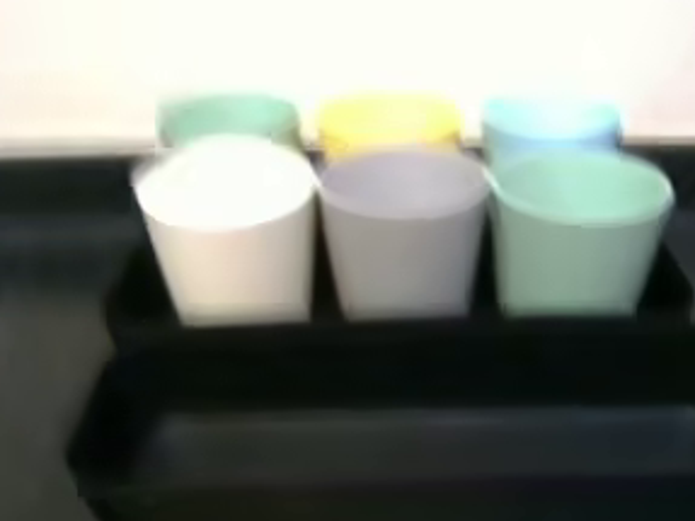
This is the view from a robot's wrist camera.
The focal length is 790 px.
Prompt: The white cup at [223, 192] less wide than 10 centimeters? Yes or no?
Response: yes

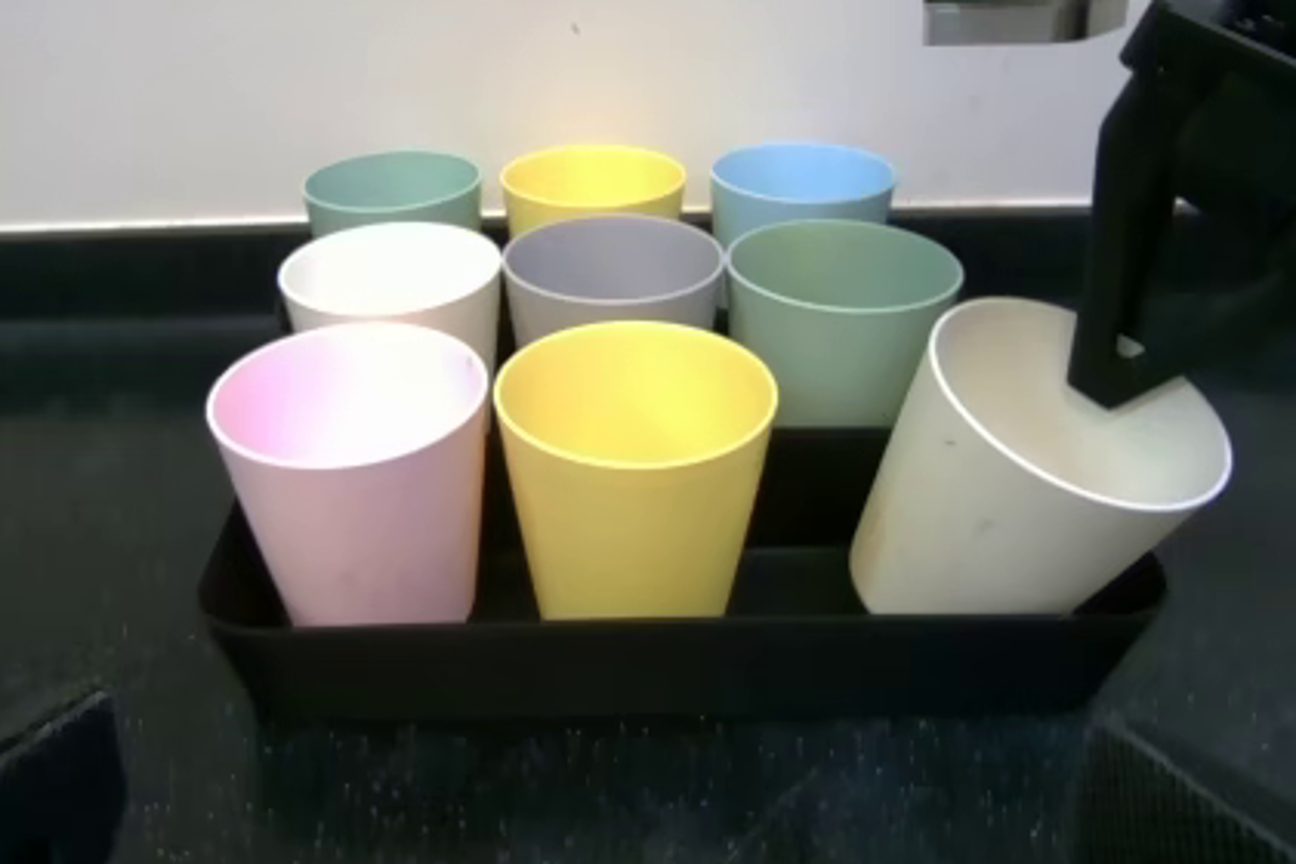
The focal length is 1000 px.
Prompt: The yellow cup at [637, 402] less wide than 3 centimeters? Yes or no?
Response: no

